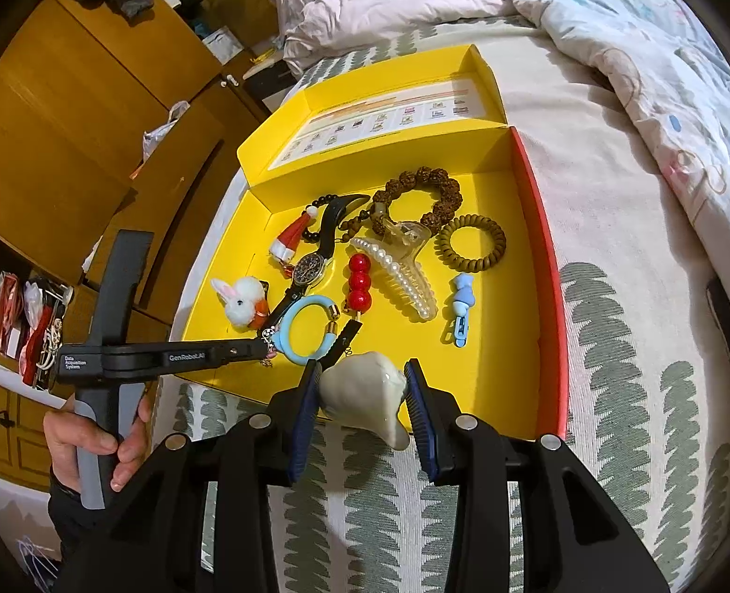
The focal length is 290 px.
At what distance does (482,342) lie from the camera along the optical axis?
7.40 inches

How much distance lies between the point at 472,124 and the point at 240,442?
11.71 inches

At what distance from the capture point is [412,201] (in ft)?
0.92

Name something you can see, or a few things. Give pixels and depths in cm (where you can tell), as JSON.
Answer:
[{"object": "open yellow box", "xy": [522, 295], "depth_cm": 19.1}, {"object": "small blue clip", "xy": [461, 304], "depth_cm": 19.4}, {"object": "pale blue open bangle", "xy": [297, 337]}, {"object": "Santa hat clip", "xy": [292, 236], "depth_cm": 30.6}, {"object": "black-strapped watch", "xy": [311, 267], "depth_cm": 28.1}, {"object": "brown seed bracelet", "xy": [423, 192]}]

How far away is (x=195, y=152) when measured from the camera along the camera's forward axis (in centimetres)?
89.0

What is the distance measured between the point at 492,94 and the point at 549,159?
0.09 metres

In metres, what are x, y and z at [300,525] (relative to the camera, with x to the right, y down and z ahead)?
(-0.056, 0.202, 0.192)

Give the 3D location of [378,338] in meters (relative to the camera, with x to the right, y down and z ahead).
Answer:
(0.011, 0.033, 0.223)

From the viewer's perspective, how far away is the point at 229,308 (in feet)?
0.84

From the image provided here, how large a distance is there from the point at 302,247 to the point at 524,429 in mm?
278

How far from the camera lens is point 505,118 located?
0.685ft

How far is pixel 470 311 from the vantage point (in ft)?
0.66

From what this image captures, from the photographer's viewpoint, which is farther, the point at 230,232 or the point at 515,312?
the point at 230,232

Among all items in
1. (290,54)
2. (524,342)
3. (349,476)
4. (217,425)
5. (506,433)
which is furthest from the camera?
(290,54)

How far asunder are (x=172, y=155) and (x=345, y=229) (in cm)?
95.8

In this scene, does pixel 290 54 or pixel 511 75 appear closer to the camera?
pixel 511 75

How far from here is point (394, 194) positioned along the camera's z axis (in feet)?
0.93

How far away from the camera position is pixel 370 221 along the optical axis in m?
0.29
